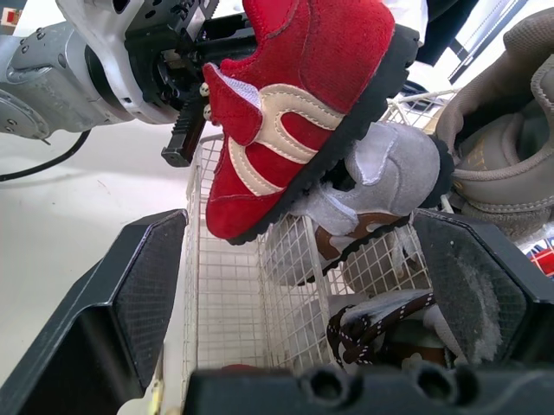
point 434,287 further from lens than the small grey sneaker at 380,186
Write 1 for yes and 0 for no.
=> 0
Tell me the distance from the viewpoint to point 122,213.
=> 31.5 cm
What distance separates point 281,173 from the camera?
=> 15.2 cm
Distance between the small grey sneaker at 380,186 and point 525,67 please
=> 8.5 cm
Report the depth value at point 239,262.
=> 33.1 cm
